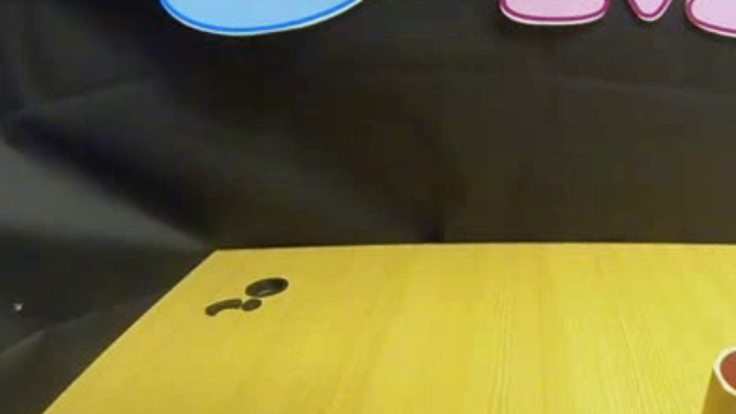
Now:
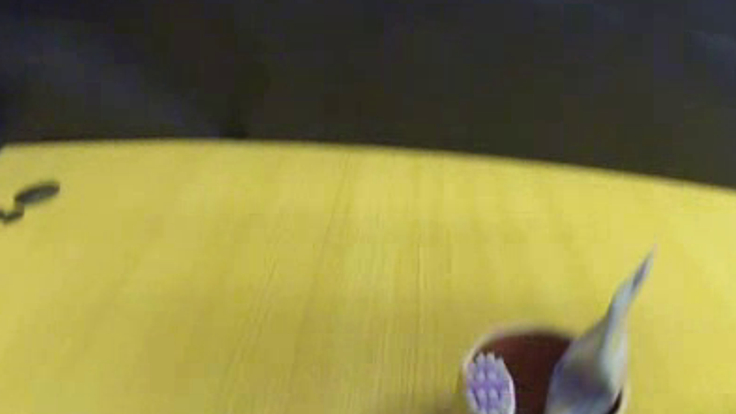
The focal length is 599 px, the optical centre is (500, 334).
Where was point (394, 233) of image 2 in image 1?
[597, 304]
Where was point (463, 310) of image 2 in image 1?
[668, 359]
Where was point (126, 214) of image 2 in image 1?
[359, 300]
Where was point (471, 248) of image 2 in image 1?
[663, 311]
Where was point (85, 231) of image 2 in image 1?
[326, 315]
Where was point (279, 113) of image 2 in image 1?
[477, 212]
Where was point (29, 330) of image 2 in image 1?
[297, 390]
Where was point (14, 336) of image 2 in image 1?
[283, 395]
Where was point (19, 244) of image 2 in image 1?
[263, 327]
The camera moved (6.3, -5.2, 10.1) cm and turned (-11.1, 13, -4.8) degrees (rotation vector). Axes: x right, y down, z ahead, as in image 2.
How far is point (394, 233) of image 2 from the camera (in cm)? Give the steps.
Same point in image 1: (597, 304)
Lens distortion: too large to triangulate
Depth ≈ 51.4 cm
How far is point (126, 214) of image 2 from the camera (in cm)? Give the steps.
Same point in image 1: (359, 300)
Lens distortion: too large to triangulate
Depth ≈ 46.6 cm
